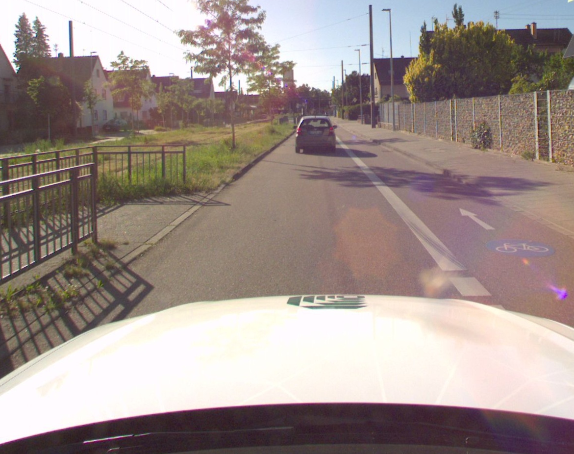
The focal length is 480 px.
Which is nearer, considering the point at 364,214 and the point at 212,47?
the point at 364,214

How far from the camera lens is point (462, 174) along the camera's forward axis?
11264mm

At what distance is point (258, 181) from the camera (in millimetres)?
11635

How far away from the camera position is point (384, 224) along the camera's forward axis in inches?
274

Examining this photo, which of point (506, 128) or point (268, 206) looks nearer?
point (268, 206)

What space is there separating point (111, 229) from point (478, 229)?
5.09m

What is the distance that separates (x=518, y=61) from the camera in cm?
3319

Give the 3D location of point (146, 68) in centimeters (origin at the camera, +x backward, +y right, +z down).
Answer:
(-3211, -966, -1073)

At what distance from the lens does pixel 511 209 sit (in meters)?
7.70

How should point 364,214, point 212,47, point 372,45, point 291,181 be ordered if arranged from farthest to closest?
1. point 372,45
2. point 212,47
3. point 291,181
4. point 364,214

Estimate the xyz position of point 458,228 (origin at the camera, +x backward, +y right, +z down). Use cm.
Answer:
(-656, 237, 2)

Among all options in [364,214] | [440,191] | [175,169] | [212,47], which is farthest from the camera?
[212,47]

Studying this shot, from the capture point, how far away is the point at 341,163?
597 inches

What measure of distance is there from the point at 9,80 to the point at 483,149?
4377cm

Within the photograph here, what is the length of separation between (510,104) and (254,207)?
9493mm

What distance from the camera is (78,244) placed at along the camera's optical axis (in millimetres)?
5637

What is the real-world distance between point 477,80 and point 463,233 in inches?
1007

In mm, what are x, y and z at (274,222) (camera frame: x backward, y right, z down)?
(-7352, -159, -90)

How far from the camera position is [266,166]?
14581mm

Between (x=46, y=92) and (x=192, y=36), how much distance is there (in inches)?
903

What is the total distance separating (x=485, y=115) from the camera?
15777 millimetres

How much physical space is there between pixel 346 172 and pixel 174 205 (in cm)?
556

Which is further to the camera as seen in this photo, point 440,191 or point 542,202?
point 440,191
